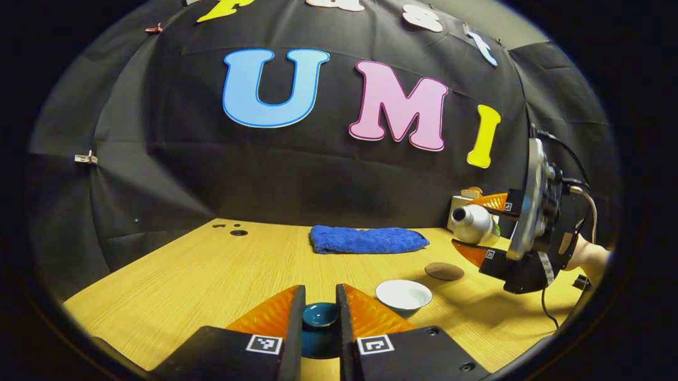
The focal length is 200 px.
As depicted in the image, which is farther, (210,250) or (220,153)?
(220,153)

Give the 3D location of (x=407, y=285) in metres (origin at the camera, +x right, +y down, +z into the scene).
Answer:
(0.104, 0.159, 0.251)

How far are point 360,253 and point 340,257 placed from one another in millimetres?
64

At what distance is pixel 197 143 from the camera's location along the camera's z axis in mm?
493

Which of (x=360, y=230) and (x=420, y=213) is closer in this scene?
(x=360, y=230)

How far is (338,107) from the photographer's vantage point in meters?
0.57

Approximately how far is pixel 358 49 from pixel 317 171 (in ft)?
1.73

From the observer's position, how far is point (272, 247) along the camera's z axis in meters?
0.47

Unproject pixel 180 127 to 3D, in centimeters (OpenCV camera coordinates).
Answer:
(-50.1, -23.7, 45.2)

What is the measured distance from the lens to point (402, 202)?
71.2cm

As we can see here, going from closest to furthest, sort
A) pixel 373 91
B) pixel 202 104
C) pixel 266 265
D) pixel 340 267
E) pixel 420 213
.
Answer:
pixel 266 265, pixel 340 267, pixel 202 104, pixel 373 91, pixel 420 213

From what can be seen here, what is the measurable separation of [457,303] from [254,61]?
0.85 meters

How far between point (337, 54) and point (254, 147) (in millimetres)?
453

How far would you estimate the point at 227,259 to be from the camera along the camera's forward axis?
34.9cm

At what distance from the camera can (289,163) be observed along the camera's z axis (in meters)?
0.59

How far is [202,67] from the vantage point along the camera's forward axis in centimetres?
40.8

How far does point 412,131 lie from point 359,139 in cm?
20.4

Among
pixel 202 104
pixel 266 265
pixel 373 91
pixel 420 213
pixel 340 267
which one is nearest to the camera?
pixel 266 265

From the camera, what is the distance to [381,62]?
1.834 feet

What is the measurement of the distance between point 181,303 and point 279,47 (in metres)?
0.78

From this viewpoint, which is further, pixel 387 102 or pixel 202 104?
pixel 387 102

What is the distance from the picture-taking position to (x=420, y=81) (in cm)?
59.7

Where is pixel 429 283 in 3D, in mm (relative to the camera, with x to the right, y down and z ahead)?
(189, 212, 332)
